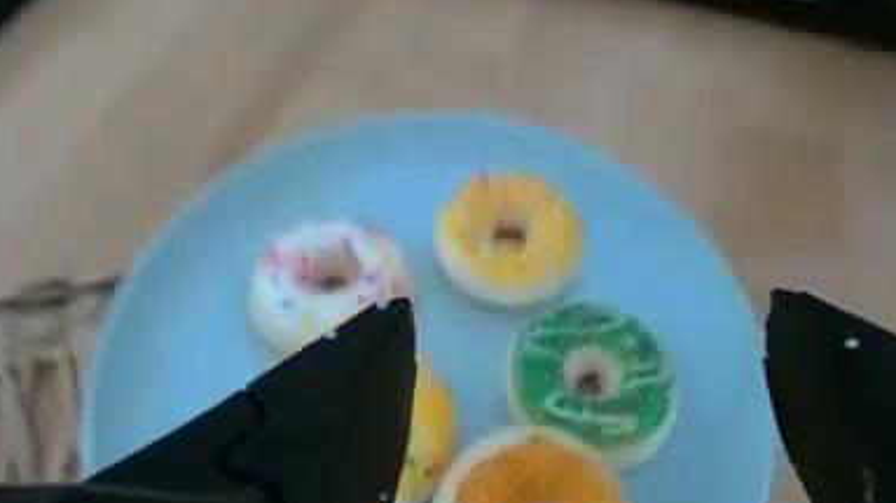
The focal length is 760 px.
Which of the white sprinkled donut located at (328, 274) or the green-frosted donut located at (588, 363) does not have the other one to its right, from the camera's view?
The green-frosted donut.
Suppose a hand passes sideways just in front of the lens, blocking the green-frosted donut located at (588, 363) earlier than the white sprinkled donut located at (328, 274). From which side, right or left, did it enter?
Right.
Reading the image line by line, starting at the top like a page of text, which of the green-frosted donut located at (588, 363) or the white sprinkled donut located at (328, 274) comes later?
The green-frosted donut.
